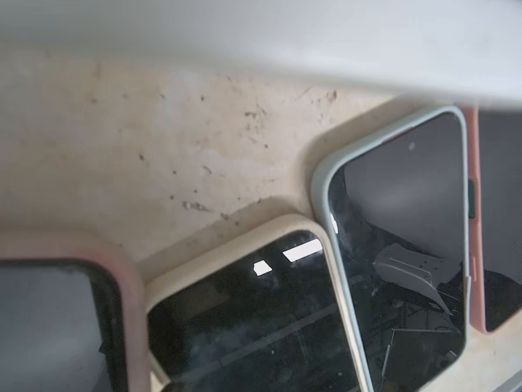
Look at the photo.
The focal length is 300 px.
How far should the hand move laterally to line up with the cream-cased phone at 248,324 (centimetres)?
Left by 1.0cm
find the forward offset of the cream-cased phone at 248,324 from the fingertips along the gripper's axis
Report lengths in centimetres.
2.1cm
What's the image-vertical offset of the cream-cased phone at 248,324 from the gripper's line in the wrist camera (centimetres)?
Up by 0.6cm
